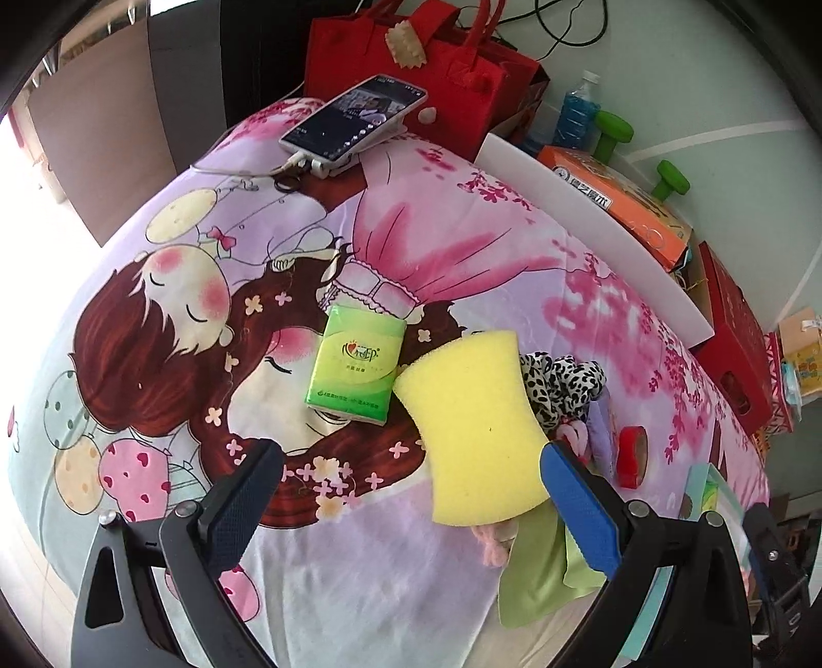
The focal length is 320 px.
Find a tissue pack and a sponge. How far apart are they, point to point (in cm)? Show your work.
Tissue pack: at (357, 370), depth ~ 17.6 cm
Sponge: at (473, 426), depth ~ 15.5 cm
Gap in the image plane ~ 6.7 cm
Depth gap = 17.6 - 15.5 = 2.1 cm
Straight-line distance = sqrt(gap in the image plane**2 + depth gap**2) = sqrt(6.7**2 + 2.1**2) = 7.0 cm
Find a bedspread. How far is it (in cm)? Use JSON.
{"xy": [462, 247], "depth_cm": 25.6}
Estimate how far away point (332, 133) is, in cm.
24.3
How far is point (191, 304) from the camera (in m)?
0.176
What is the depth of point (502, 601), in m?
0.160
